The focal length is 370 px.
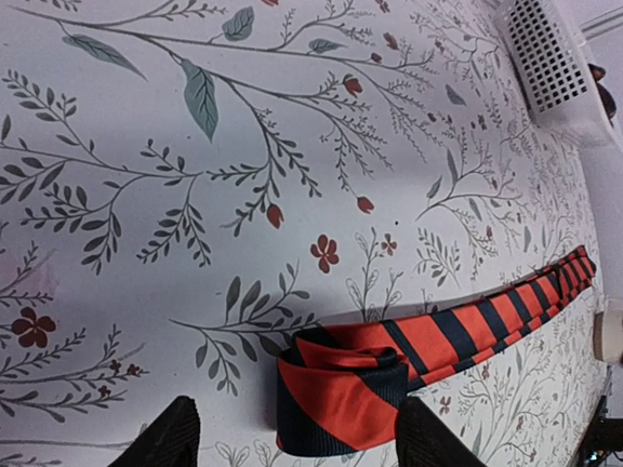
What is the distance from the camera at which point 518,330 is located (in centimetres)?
27.5

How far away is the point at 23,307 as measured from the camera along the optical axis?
0.312 ft

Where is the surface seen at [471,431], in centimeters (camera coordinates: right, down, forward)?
(11.8, 14.5, 22.8)

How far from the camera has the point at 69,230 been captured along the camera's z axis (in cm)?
10.9

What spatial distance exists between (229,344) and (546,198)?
427mm

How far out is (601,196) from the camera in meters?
0.601

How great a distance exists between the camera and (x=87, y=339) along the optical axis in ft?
0.350

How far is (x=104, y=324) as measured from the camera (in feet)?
0.365

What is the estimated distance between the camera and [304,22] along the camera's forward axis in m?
0.194

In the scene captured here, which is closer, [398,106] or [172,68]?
[172,68]

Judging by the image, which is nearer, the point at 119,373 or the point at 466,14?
the point at 119,373

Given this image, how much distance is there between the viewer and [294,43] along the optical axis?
0.611 feet

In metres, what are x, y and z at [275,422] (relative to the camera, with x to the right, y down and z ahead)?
(-0.015, 0.080, 0.143)

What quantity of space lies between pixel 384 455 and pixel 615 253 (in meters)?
0.729

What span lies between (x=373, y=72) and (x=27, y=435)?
0.851 feet

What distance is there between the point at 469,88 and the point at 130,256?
12.72 inches

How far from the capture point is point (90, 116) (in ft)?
0.387

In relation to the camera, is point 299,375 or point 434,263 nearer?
point 299,375

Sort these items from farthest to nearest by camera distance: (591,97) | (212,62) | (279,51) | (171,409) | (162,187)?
(591,97)
(279,51)
(212,62)
(162,187)
(171,409)

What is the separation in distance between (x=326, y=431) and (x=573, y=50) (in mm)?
477

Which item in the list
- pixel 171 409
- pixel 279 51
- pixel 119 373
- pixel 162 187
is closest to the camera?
pixel 171 409

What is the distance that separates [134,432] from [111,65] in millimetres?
143

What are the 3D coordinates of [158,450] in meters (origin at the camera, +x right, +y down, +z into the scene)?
(-0.032, 0.046, 0.064)
